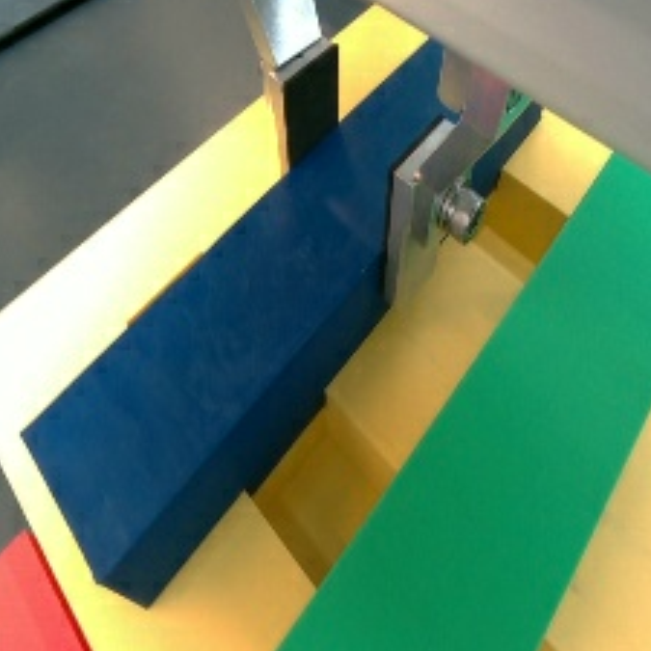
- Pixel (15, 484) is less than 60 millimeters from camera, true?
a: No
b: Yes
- a
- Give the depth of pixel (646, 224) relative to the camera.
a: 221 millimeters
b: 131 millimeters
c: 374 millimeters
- b
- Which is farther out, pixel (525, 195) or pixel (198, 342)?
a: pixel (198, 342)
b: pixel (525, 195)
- b
